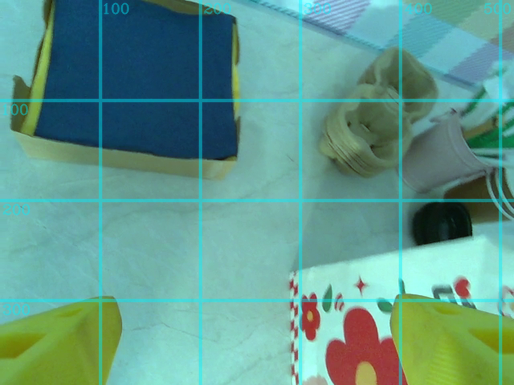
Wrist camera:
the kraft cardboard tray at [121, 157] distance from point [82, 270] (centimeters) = 11.7
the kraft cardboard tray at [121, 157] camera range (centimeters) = 31.4
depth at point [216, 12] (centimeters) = 39.6
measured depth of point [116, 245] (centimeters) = 32.1
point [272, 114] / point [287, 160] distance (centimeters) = 7.3
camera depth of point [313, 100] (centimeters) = 48.8
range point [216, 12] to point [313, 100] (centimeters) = 18.8
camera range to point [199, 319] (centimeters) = 32.9
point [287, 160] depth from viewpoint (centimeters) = 43.4
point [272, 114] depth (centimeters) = 45.0
